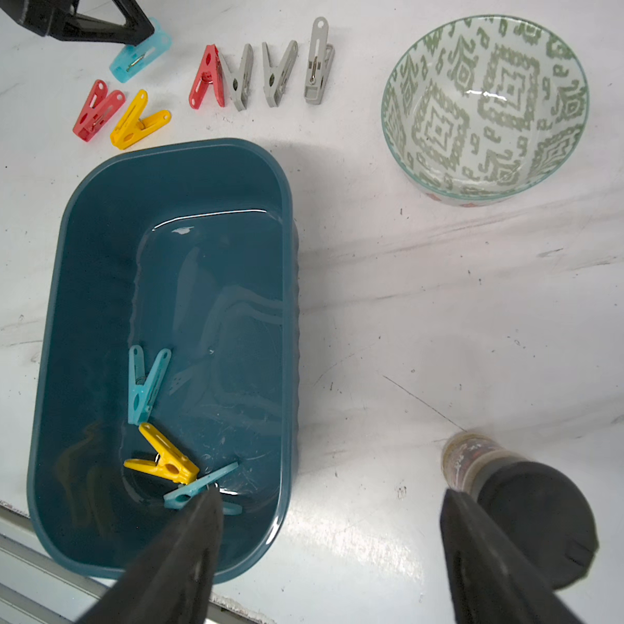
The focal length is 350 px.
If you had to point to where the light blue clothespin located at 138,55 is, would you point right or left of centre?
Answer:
Left
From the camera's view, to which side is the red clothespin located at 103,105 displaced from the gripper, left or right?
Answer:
Left
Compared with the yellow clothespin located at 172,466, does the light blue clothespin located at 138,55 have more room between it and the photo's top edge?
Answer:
No
